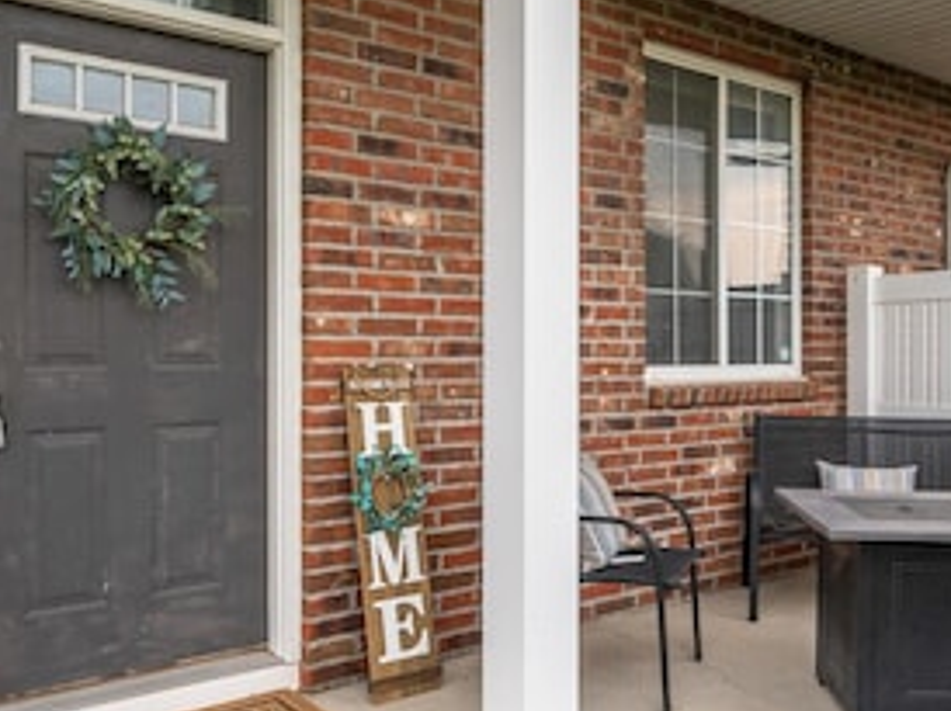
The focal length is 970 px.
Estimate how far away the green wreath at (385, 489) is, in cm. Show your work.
Edges: (390, 446), (390, 533)
Actual span ~ 28.6 cm
Apparent span = 533 - 446 = 87 px
Depth = focal length * actual span / apparent span = 970 * 28.6 / 87 = 318.9 cm
